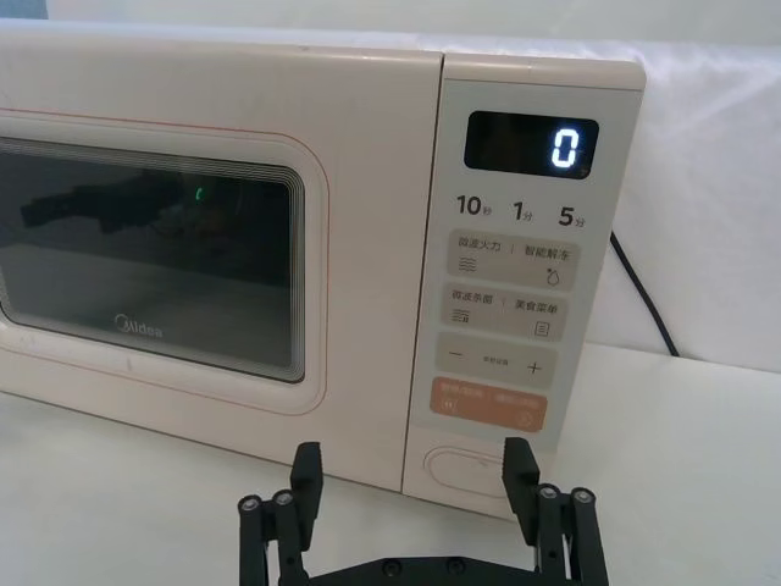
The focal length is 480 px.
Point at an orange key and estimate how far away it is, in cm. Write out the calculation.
Position in the image: (488, 401)
Endpoints: (430, 393), (544, 415)
Span in the image = √((544 - 430)² + (415 - 393)²) = 116 px
Actual span ≈ 5.8 cm
Distance = focal length · actual span / span in the image = 480 · 5.8 / 116 = 24.0 cm
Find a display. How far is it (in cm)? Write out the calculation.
Position in the image: (531, 145)
Endpoints: (466, 139), (594, 150)
Span in the image = √((594 - 466)² + (150 - 139)²) = 128 px
Actual span ≈ 5.2 cm
Distance = focal length · actual span / span in the image = 480 · 5.2 / 128 = 19.5 cm
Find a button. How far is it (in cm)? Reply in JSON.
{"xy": [475, 466], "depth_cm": 26.3}
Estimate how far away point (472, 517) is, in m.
0.29
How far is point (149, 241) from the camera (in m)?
0.27
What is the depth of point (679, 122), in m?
0.42
